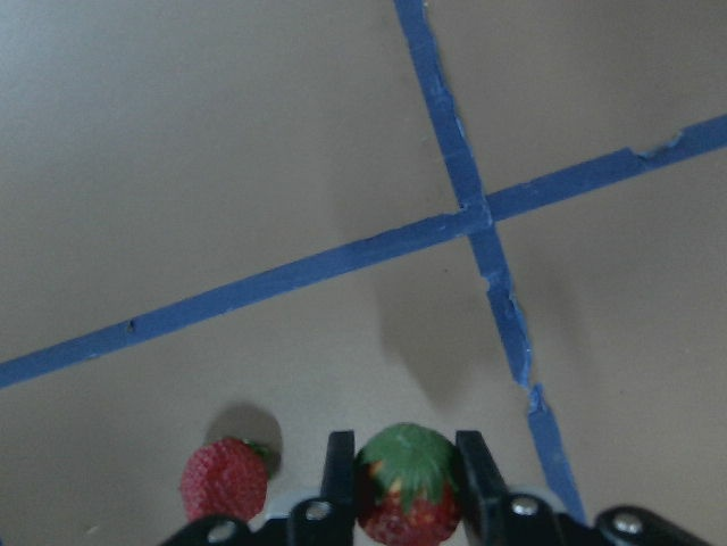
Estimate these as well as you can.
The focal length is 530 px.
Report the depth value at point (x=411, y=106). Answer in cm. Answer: Its depth is about 18 centimetres.
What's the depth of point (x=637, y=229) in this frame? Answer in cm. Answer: I'd say 18 centimetres.
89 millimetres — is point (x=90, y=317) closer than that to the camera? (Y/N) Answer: N.
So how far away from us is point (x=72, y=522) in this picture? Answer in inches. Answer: Maybe 9 inches.
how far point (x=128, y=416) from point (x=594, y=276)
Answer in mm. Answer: I get 185 millimetres.
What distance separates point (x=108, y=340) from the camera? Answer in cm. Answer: Around 21 centimetres.
